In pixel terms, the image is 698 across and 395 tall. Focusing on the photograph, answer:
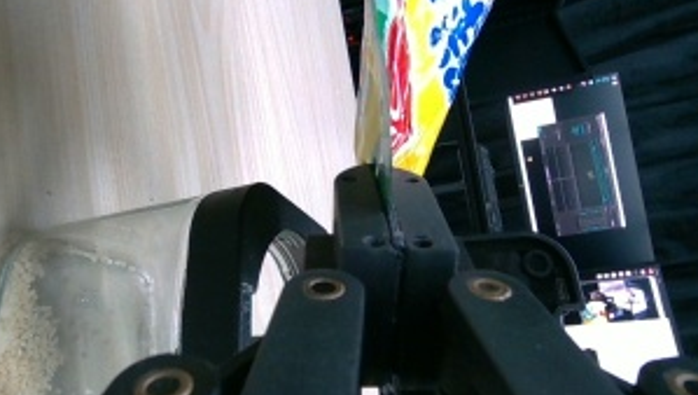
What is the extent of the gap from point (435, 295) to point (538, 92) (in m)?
1.799

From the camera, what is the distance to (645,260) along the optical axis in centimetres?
169.1

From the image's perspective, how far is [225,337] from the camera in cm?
10.9

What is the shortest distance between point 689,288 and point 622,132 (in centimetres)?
86.1

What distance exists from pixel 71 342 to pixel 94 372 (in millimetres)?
16

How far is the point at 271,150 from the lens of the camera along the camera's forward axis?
35.4 centimetres

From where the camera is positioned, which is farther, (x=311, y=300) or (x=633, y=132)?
(x=633, y=132)

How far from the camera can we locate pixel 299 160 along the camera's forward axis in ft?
1.322

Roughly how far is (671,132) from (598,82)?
2.095 feet

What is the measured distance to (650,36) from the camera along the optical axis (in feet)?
6.895

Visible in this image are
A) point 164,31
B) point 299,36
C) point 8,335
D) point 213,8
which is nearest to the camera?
point 8,335

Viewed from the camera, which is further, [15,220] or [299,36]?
[299,36]

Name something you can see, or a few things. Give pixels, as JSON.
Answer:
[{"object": "glass container", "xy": [71, 326]}]

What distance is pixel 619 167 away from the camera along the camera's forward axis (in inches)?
66.84

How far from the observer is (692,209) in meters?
2.094

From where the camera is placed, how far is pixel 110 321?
0.183m

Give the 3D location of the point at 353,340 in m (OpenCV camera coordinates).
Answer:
(0.000, 0.017, 0.063)

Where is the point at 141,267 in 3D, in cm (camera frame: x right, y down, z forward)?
(-8.5, 2.8, 20.5)
